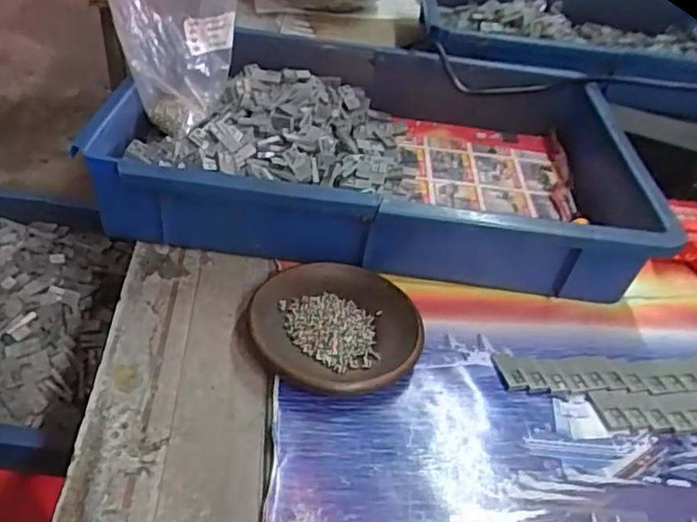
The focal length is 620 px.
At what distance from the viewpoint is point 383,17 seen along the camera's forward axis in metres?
0.972

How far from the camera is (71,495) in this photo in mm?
313

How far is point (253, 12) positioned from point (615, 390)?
2.613 ft

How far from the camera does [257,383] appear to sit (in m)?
0.386

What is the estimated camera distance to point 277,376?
378 millimetres

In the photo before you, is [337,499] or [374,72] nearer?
[337,499]

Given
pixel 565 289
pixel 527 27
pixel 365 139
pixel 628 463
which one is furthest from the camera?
pixel 527 27

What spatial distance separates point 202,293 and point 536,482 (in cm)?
25.0

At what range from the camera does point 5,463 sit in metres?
0.472

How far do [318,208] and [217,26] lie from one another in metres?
0.225

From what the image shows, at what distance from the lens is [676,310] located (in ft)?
1.620

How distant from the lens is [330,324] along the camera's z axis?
408 millimetres

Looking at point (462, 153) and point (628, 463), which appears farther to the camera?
point (462, 153)

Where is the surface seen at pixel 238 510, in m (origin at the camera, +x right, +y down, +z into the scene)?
(-0.057, 0.129, 0.321)

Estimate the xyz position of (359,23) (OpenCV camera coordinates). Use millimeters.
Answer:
(18, -375, 966)

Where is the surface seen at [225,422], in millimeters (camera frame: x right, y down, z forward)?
(-72, 95, 363)

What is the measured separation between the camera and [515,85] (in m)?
0.643

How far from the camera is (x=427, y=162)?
0.610m

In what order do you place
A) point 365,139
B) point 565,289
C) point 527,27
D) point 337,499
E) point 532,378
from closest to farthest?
point 337,499, point 532,378, point 565,289, point 365,139, point 527,27

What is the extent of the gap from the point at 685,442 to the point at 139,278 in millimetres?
375

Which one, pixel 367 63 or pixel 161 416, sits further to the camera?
pixel 367 63

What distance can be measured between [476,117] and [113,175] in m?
0.398

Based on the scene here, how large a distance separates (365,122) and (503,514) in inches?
15.87
